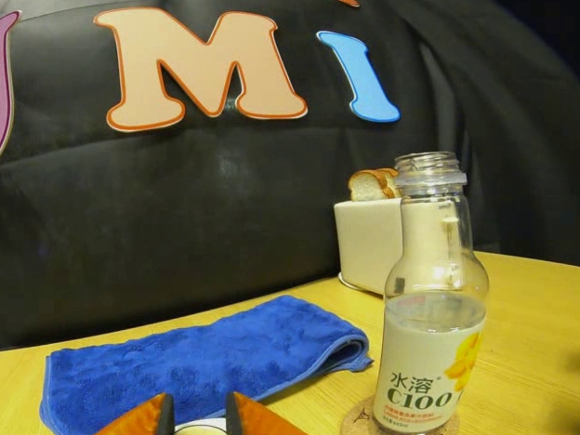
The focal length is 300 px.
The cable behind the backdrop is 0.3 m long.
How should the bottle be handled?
Grip its body gently, keep upright.

Which of the two, the towel @ [196, 360] or the point at [350, 202], is further from the camera? Tell me briefly.
Farther: the point at [350, 202]

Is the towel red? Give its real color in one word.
Blue

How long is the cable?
The cable is 0.3 m long.

For my depth test, please say which of the point at [33, 260] and the point at [33, 418] is the farther object. Tell me briefly.
Probably the point at [33, 260].

Is the point at [310, 382] or the point at [60, 433] the nearer one? Answer in a sentence.
Pretty sure it's the point at [60, 433].

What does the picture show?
A wooden table holds an open bottle on a coaster, a folded cloth and a toaster with bread, in front of a black backdrop with colorful letters.

